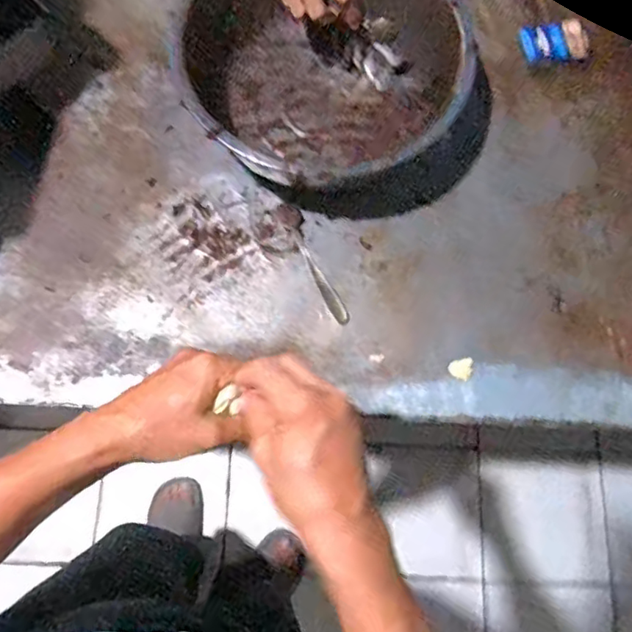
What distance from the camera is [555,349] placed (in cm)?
68.7

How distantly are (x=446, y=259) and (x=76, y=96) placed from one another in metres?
0.525

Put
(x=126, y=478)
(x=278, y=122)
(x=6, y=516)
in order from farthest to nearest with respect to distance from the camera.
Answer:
(x=126, y=478), (x=278, y=122), (x=6, y=516)

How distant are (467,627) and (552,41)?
114.8 centimetres

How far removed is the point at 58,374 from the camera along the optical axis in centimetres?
66.0

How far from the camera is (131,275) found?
2.266 ft

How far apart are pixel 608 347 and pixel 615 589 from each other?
873mm

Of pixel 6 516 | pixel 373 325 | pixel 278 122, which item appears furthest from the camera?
pixel 278 122

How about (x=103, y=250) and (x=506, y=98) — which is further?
(x=506, y=98)

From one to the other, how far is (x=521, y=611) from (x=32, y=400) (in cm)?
121.9

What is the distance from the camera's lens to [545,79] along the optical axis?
0.785 m

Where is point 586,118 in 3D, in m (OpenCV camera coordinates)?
(0.367, -0.267, 0.778)

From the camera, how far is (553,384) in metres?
0.673

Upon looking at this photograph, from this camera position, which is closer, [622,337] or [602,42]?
[622,337]

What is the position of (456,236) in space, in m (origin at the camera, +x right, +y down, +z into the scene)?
(0.180, -0.102, 0.729)

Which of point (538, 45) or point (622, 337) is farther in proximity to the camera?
point (538, 45)

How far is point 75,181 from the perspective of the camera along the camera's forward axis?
715 mm

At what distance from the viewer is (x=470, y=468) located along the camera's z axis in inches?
53.90

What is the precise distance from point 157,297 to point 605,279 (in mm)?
561

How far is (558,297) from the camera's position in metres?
0.713

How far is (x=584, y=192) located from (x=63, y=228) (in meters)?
0.675

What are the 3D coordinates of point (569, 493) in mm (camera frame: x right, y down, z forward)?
(612, 428, 1367)

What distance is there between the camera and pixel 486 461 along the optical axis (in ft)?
4.491
